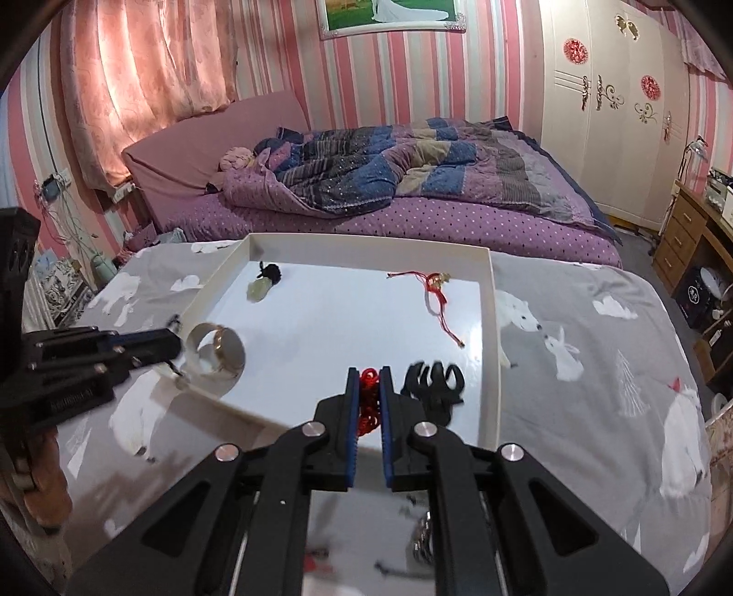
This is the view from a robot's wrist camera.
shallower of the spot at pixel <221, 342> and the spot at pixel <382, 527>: The spot at pixel <382, 527>.
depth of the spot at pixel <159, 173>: 1145 millimetres.
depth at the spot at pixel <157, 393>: 237 millimetres.
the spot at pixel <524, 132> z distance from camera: 1956 millimetres.
